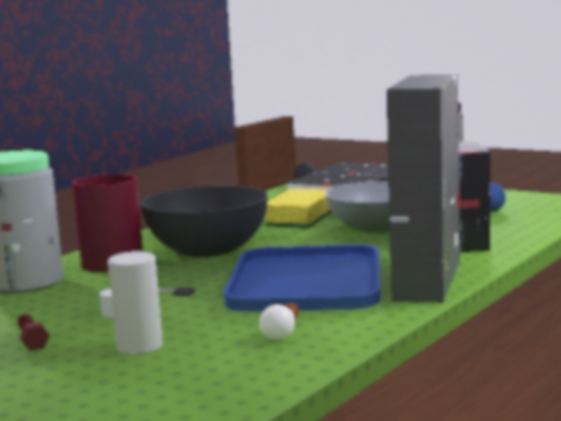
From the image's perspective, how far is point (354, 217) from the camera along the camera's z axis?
1.339 meters

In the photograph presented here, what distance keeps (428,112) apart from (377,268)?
8.42 inches

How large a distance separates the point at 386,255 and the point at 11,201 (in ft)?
1.486

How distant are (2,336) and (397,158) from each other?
44.0 cm

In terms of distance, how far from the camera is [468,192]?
122.3cm

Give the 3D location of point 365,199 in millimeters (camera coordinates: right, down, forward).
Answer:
(123, -16, 1450)

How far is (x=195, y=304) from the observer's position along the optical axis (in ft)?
3.583

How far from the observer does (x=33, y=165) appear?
1.149 m

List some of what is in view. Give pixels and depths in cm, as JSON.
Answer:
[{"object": "bowl", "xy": [204, 226], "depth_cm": 123.1}, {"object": "jar", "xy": [17, 221], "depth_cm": 114.5}, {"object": "cylinder", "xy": [136, 302], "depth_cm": 93.7}, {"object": "mug", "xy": [107, 219], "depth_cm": 122.2}]

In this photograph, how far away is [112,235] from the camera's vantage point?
1.227 metres

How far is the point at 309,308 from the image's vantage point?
104.9cm

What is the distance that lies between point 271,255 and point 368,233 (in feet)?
0.548

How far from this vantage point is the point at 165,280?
1188 millimetres

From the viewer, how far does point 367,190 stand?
4.770ft

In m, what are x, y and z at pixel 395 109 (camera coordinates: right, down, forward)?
(0.117, -0.103, 1.018)
